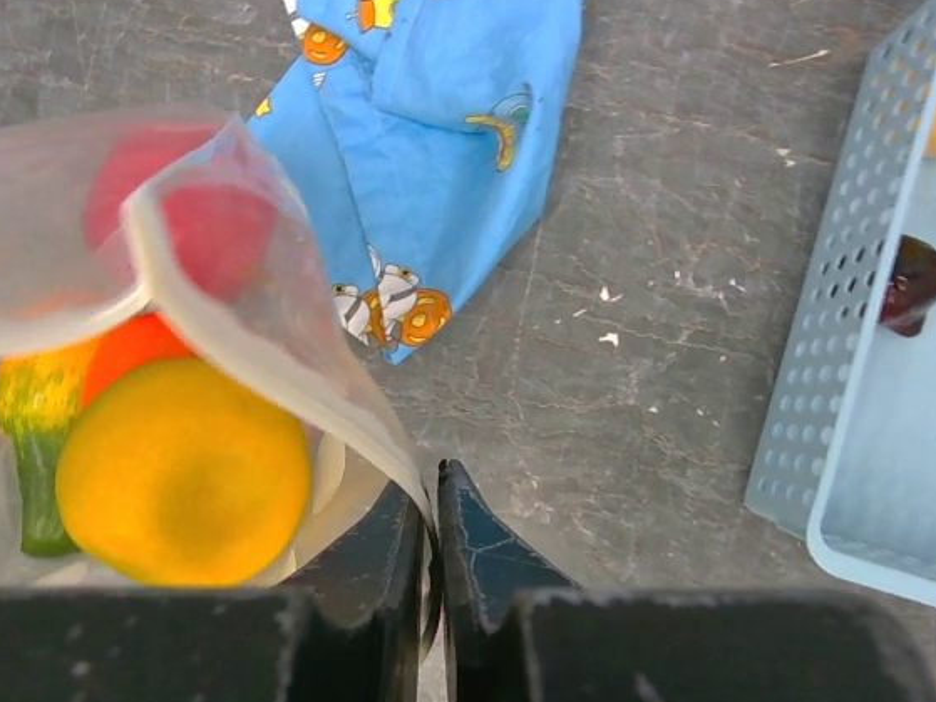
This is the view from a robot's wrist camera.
How far into the scene is the yellow fruit near (183, 480), counting from the camera? Report lengths in centimetres. Around 18.8 cm.
Tell me the sideways offset of the yellow fruit near (183, 480) relative to the end effector. Report lengths in centimetres. Close to 7.2 cm left.
Estimate how far from the lens the basket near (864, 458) is. Report lengths in centimetres. 36.1 cm or so.
Gripper needs to go left or right to reach the basket? From what I can see, right.
